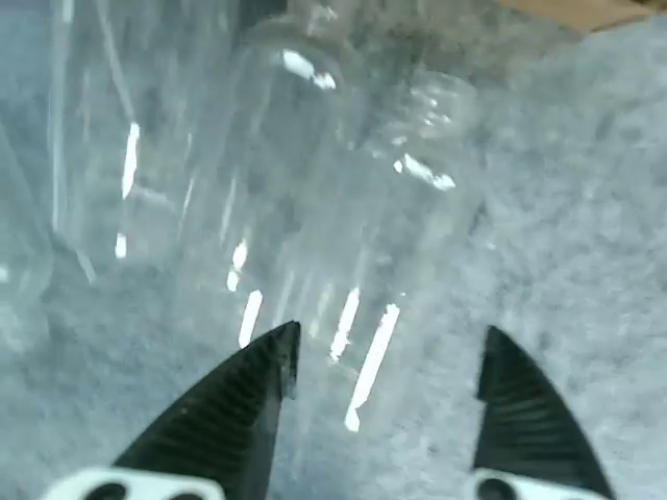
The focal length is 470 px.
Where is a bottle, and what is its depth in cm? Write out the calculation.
Location: (138, 65)
Edges: (49, 135), (211, 142)
Size in pixels = √((211 − 49)² + (142 − 135)²) = 162 px
Physical size ≈ 5.6 cm
Distance from the camera = focal length × physical size / size in pixels = 470 × 5.6 / 162 = 16.2 cm
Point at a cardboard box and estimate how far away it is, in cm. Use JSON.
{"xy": [587, 16], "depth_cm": 13.1}
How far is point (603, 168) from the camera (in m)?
0.16
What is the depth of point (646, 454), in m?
0.19
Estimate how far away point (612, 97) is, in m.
0.16
